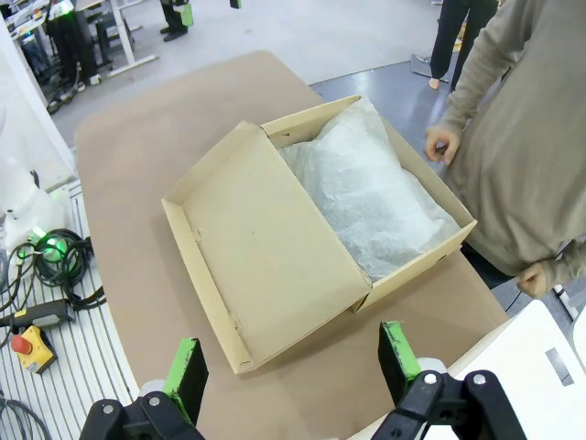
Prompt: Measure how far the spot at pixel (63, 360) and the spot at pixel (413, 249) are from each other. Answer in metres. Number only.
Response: 0.720

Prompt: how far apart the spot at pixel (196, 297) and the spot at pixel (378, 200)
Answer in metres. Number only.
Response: 0.323

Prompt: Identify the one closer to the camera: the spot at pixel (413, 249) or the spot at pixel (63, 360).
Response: spot at pixel (413, 249)

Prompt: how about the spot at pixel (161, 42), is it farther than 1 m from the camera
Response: yes

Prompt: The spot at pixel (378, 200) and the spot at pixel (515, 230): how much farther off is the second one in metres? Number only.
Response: 0.074

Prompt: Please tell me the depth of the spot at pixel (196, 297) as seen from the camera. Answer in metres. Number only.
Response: 0.516

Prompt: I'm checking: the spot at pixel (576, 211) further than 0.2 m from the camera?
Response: yes

